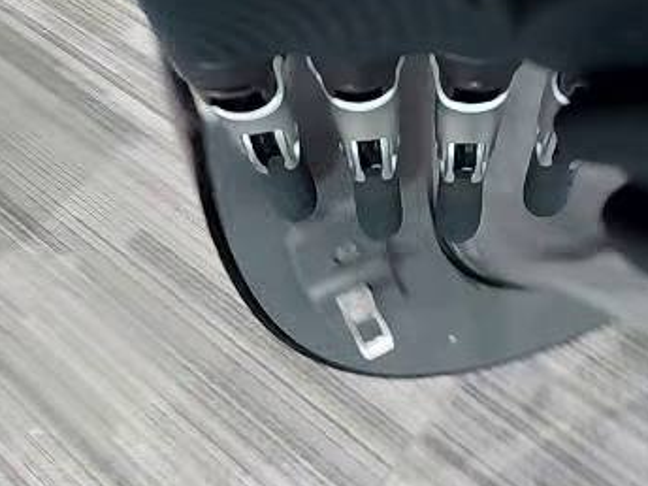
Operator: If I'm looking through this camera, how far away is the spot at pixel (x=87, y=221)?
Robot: 788 mm.
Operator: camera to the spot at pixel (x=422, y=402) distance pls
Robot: 584 mm.
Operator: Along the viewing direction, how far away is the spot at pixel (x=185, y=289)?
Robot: 713 mm.
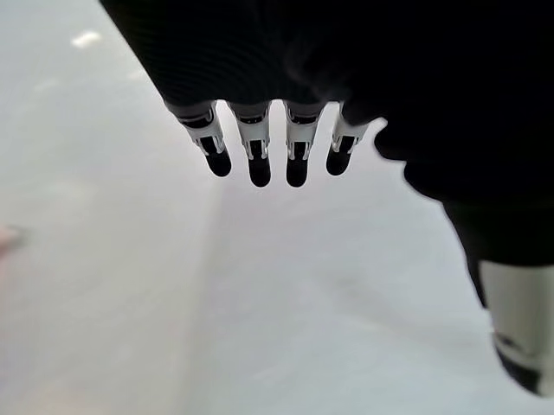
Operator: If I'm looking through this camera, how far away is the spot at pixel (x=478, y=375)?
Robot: 545 mm.
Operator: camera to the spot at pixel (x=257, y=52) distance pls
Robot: 56 mm.
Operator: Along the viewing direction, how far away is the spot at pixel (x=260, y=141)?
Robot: 156 mm.
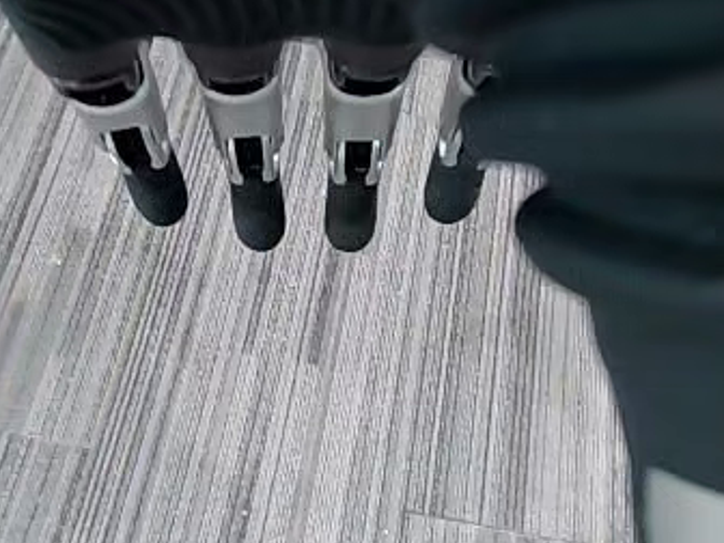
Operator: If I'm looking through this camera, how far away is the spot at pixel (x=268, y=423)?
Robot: 636 mm.
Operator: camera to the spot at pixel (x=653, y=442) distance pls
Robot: 66 mm.
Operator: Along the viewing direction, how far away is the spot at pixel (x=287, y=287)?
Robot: 704 mm.
